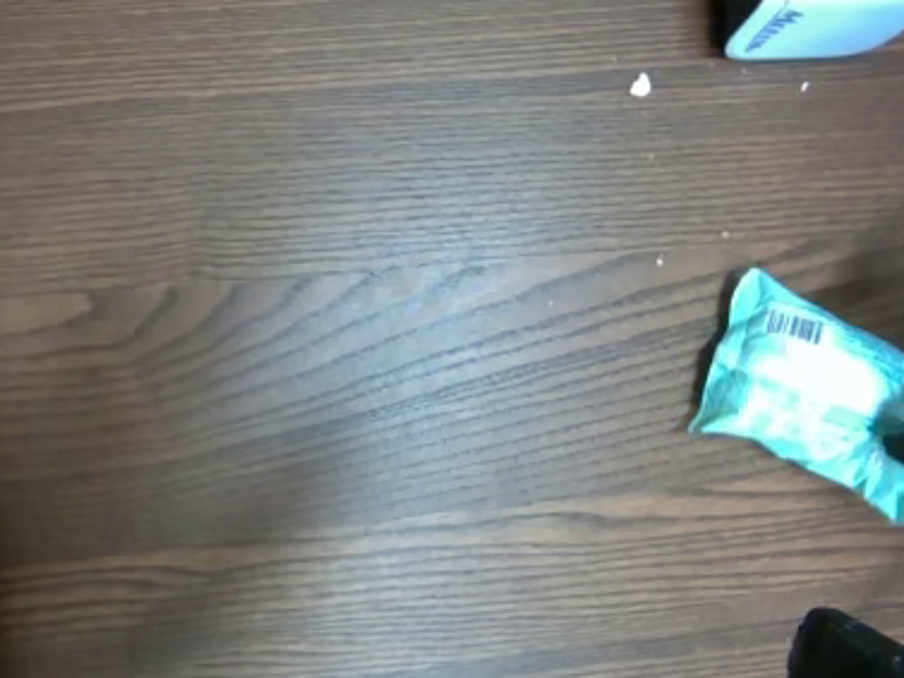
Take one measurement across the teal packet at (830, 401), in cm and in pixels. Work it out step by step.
Actual size ≈ 7.1 cm
Opposite edges: (802, 465), (861, 332)
Size in pixels = √((861 − 802)² + (465 − 332)²) = 145 px
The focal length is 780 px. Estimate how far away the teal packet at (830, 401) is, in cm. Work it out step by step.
Depth = focal length × actual size ÷ size in pixels = 780 × 7.1 ÷ 145 = 38.2 cm
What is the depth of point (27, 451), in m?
0.360
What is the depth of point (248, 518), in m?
0.370
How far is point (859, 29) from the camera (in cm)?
37.1
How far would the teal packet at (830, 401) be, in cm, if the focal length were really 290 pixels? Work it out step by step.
Depth = focal length × actual size ÷ size in pixels = 290 × 7.1 ÷ 145 = 14.2 cm
